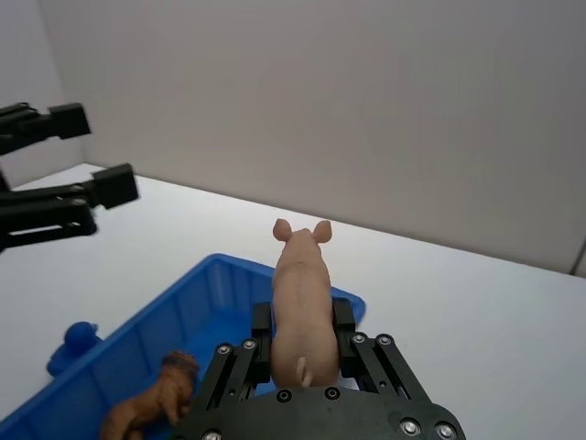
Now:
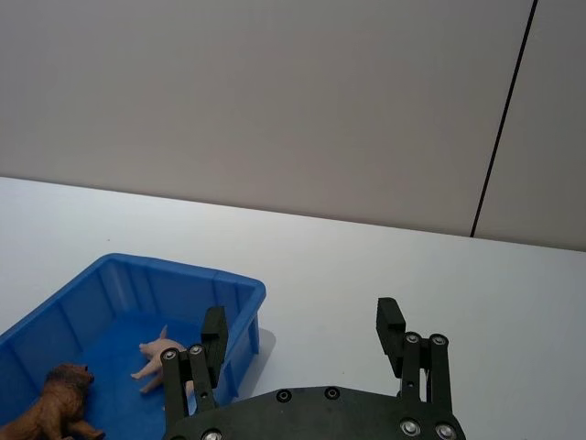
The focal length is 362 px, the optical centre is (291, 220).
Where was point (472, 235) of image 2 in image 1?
[572, 272]
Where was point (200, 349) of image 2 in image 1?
on the gripper
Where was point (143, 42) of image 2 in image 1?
[252, 56]
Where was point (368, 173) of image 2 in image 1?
[462, 197]
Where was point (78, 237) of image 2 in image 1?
[175, 232]
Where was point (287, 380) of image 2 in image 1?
hidden
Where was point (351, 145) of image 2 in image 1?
[447, 167]
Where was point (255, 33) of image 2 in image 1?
[362, 52]
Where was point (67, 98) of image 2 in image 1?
[175, 103]
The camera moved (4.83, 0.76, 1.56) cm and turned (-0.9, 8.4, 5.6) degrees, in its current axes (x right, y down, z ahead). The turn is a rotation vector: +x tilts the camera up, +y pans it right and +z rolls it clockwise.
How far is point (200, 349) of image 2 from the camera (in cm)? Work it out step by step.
In image 1: it moves with the camera, so can't triangulate
Estimated depth ≈ 14.1 cm
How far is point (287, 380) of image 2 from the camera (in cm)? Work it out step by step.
In image 1: hidden, so can't triangulate
Estimated depth ≈ 32.3 cm
